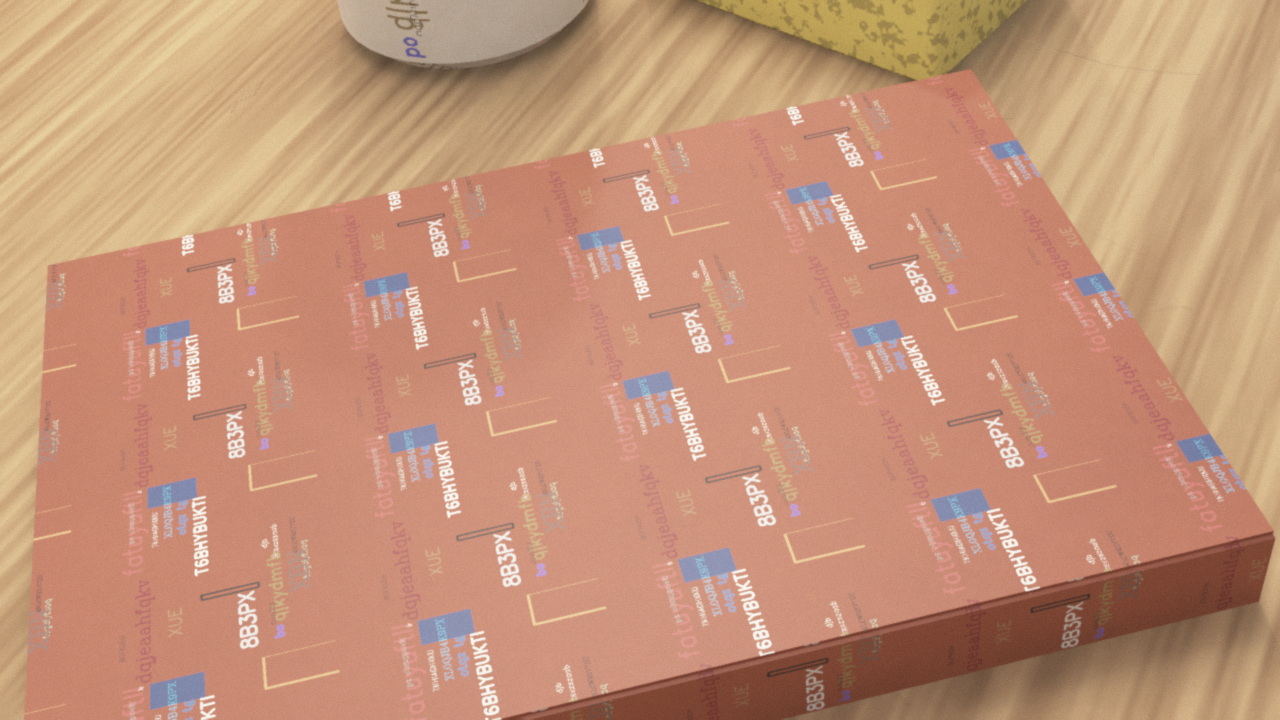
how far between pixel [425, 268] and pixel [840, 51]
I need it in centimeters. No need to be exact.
~15 cm
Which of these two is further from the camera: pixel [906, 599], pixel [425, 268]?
Pixel [425, 268]
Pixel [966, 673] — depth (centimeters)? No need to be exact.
~33 cm
